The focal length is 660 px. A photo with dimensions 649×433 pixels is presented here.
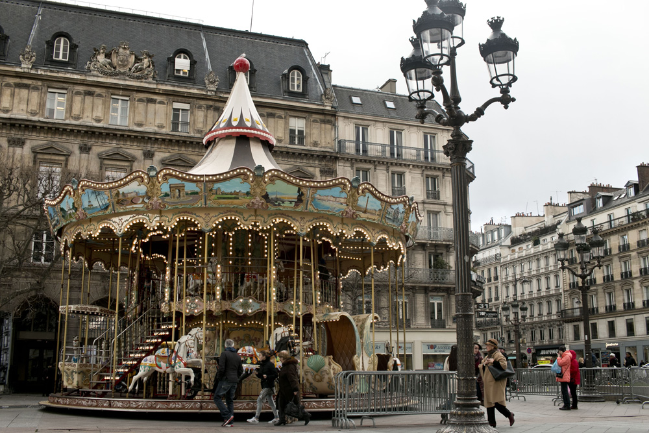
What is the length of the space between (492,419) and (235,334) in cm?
676

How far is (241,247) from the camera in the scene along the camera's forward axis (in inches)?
650

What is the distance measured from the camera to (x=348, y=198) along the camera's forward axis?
48.7 feet

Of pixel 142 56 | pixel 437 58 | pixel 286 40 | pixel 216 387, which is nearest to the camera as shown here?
pixel 437 58

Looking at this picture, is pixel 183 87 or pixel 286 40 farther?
pixel 286 40

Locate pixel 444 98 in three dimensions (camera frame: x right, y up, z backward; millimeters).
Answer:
(1792, 1768, -9805)

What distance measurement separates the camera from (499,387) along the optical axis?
37.7 ft

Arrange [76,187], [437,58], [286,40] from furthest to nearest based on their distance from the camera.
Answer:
1. [286,40]
2. [76,187]
3. [437,58]

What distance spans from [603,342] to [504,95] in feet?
168

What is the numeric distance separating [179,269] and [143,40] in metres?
22.3

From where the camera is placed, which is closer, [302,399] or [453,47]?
[453,47]

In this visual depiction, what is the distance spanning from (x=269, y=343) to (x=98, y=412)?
3.93 meters

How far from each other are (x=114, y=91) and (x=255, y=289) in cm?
2040

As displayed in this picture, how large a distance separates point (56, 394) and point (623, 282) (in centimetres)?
4813

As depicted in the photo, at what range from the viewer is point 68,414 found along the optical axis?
1459 centimetres

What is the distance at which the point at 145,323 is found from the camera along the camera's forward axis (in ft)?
57.6

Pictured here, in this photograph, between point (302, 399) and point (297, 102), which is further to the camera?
point (297, 102)

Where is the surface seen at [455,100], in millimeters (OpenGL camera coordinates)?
(2000, 1758, -9969)

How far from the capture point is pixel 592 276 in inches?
2258

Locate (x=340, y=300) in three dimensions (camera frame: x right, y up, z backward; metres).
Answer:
(0.47, -2.51, -19.53)

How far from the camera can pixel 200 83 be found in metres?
35.2

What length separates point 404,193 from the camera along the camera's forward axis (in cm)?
3872

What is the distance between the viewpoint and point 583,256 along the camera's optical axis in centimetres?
2027
